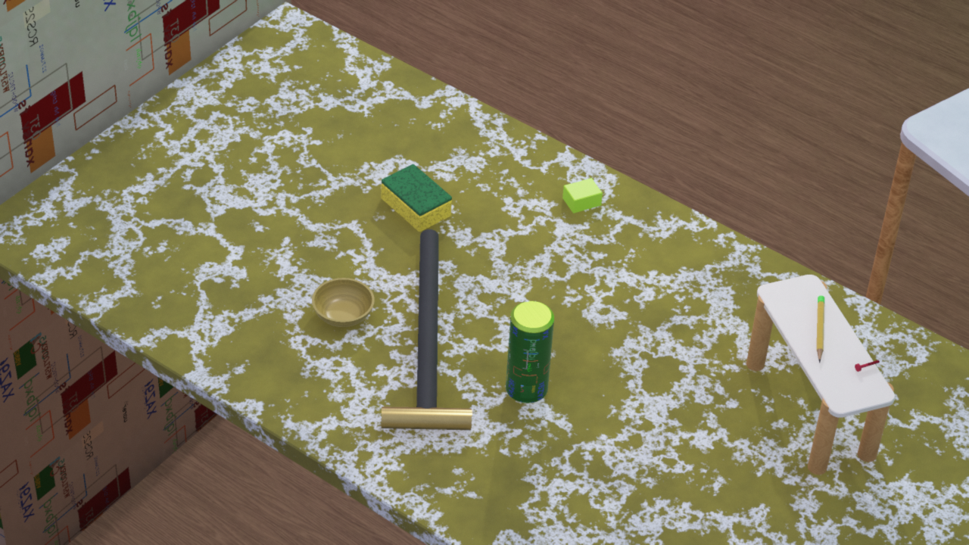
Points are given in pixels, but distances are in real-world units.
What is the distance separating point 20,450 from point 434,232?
78.3 cm

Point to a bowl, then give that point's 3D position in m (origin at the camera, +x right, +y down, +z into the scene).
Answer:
(343, 302), at (-0.183, 0.039, 2.757)

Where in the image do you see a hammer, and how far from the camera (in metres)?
[427, 356], 2.665 metres

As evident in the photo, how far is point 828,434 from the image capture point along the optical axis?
99.70 inches

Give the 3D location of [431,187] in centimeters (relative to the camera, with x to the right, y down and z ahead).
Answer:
(-7.1, -11.5, 287.6)

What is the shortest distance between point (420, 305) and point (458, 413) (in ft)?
0.647

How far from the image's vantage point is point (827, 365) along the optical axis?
2.549 m

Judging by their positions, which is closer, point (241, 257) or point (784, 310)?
point (784, 310)

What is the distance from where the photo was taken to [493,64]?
433.1 centimetres

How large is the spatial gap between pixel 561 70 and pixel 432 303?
5.477 feet

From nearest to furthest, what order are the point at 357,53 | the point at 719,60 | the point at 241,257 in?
1. the point at 241,257
2. the point at 357,53
3. the point at 719,60

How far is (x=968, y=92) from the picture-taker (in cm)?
359.4

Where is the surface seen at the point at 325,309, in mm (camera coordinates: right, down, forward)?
(-204, 47, 2745)

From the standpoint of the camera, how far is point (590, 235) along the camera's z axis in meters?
2.874

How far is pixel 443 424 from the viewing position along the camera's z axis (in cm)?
259.6

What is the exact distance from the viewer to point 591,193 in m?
2.897

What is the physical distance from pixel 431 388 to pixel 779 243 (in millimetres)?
1503

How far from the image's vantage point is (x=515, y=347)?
2585 millimetres

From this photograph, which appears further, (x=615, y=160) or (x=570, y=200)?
(x=615, y=160)
